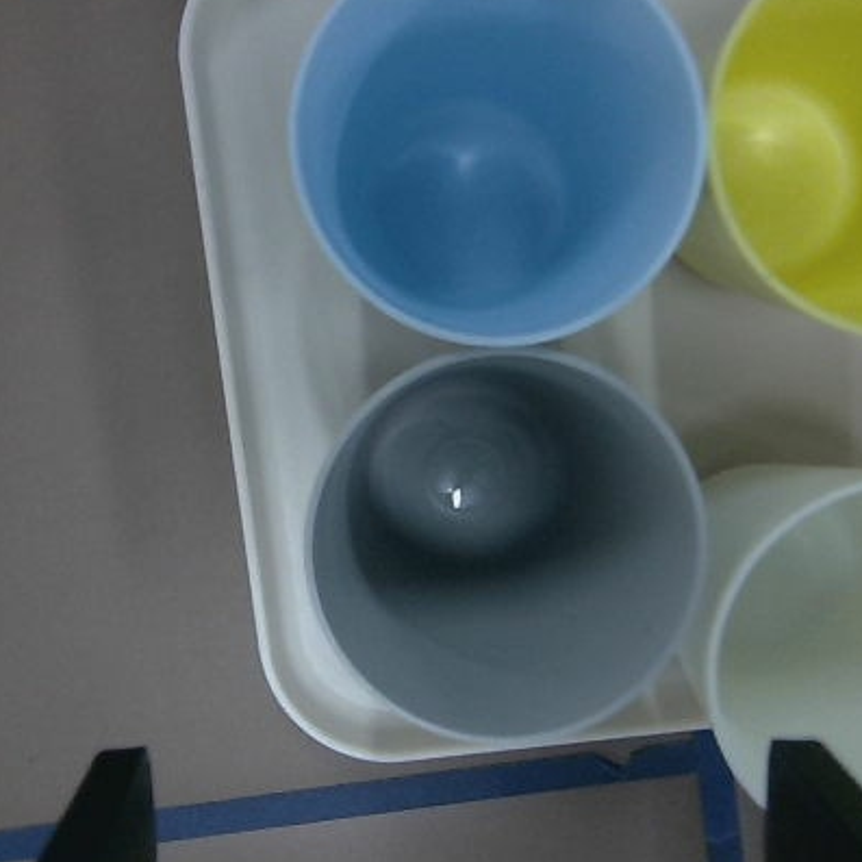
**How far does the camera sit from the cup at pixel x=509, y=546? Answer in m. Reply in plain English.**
The cup at pixel x=509, y=546 has a depth from the camera of 0.257 metres.

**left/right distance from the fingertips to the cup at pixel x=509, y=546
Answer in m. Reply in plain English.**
The side-to-side move that centers the gripper on the cup at pixel x=509, y=546 is 0.022 metres right.

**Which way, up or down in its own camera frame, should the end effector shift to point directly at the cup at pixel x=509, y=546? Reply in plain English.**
To be aimed dead at the cup at pixel x=509, y=546, I should move in my camera view up.

